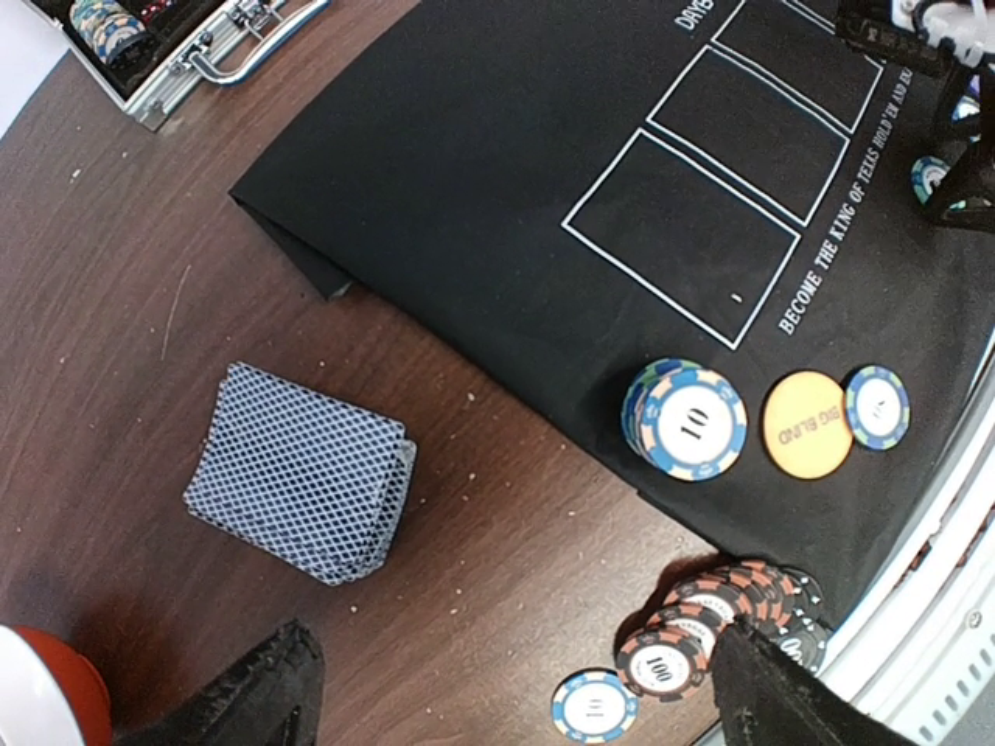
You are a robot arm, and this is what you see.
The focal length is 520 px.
Moving straight along its axis, the tool tip reaches the level of the blue chip @ (879, 412) after 12.1 cm.
Measured left/right from the fingertips, the blue chip @ (879, 412) sits 16.9 cm right.
